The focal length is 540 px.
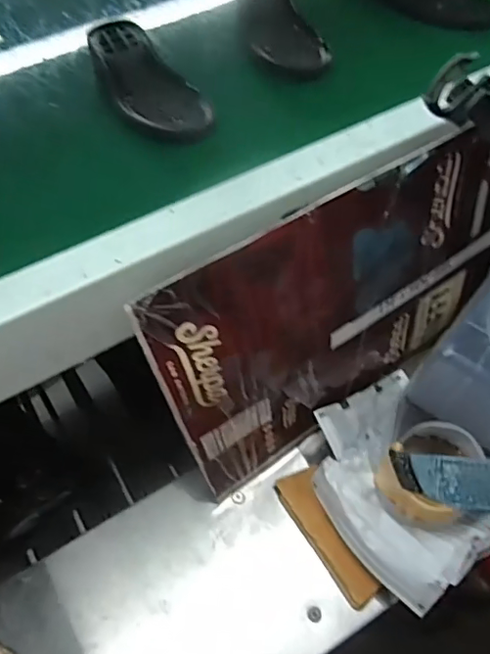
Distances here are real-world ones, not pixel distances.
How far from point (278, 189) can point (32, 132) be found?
0.252 metres

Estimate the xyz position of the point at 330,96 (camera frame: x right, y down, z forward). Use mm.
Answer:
(83, -225, 542)

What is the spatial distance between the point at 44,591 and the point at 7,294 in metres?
0.370

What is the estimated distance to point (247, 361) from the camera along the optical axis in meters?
0.500

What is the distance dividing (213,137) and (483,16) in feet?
1.103

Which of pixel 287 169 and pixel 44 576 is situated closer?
pixel 287 169

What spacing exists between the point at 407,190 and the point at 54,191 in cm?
31.6

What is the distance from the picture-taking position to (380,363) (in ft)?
2.192

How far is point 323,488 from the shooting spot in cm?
60.7

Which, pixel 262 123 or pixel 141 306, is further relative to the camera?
pixel 262 123

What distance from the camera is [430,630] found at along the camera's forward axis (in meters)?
1.030

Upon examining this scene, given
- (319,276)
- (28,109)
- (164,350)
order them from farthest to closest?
(28,109)
(319,276)
(164,350)

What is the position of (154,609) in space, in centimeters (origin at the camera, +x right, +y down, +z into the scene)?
(-9.7, 30.1, 56.9)

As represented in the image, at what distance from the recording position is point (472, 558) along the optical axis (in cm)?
53.9

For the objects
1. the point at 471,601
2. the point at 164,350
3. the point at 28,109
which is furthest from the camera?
the point at 471,601

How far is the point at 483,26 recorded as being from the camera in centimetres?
61.1

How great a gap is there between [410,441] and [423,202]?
0.257 metres

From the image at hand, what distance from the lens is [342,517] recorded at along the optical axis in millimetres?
577

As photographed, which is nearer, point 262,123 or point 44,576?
point 262,123

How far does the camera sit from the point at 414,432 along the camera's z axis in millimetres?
586

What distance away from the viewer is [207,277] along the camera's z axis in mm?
413

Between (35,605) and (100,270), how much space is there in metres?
0.401

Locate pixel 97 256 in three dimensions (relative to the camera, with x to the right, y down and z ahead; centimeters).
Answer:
(-10.8, -5.1, 39.9)
